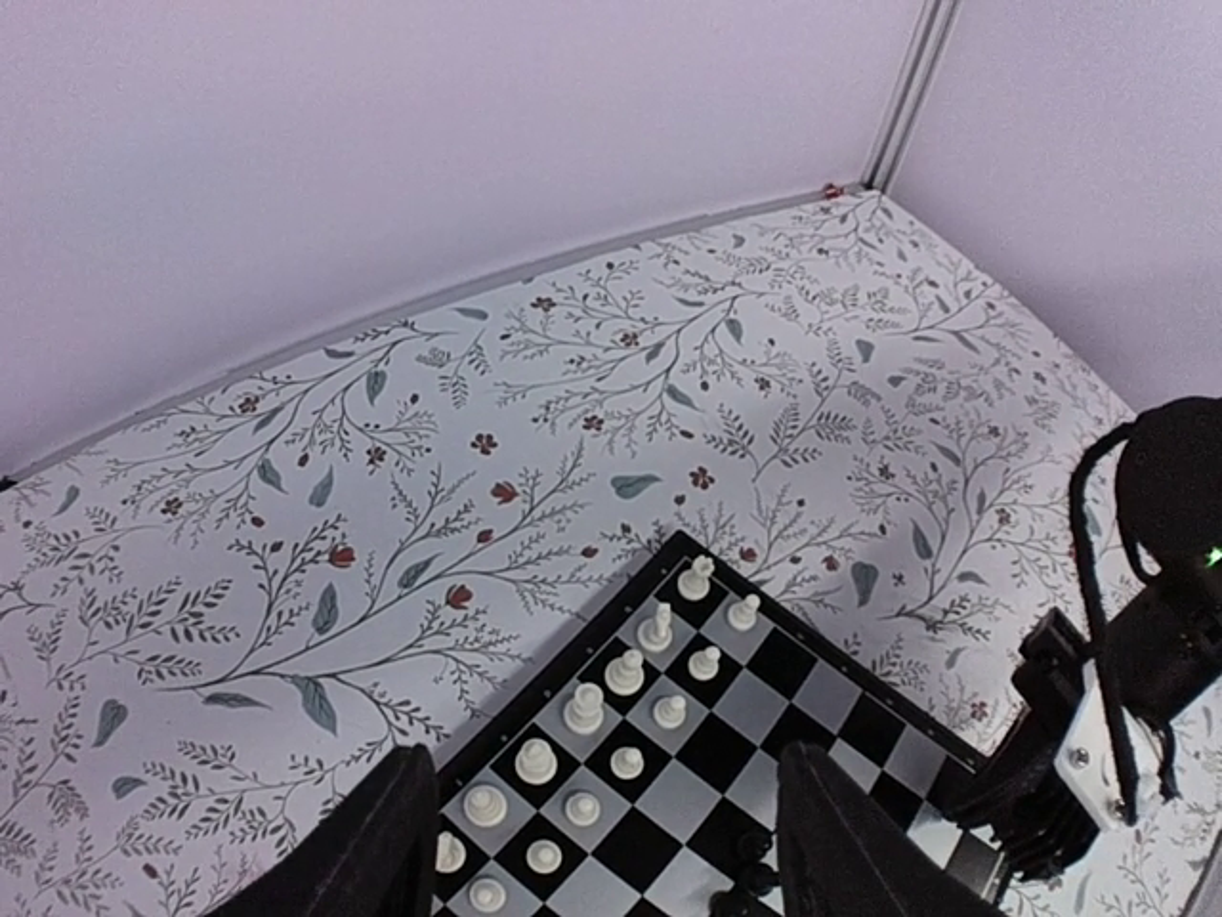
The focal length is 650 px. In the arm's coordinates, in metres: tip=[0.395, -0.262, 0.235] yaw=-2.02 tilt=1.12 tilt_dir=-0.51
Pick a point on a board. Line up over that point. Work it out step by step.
Board: at (659, 851)
Where the gripper would land: (547, 851)
Offset right in the image ≈ 0.053 m
Offset up in the image ≈ 0.001 m
Image right, in the arm's axes = (cos(yaw), sin(yaw)) = (cos(-2.02), sin(-2.02)) = (-0.434, -0.901)
Image up, in the arm's axes = (-sin(yaw), cos(yaw)) = (0.901, -0.434)
Move = offset right * image right + offset up * image up = 0.053 * (-0.434, -0.901) + 0.001 * (0.901, -0.434) = (-0.022, -0.048) m
Goal = tip + move = (0.395, -0.262) + (-0.022, -0.048) = (0.373, -0.310) m
Distance to move = sqrt((-0.022)^2 + (-0.048)^2) = 0.053 m
Lined up before the move (within 0.02 m)? 0.053 >= 0.02, so no
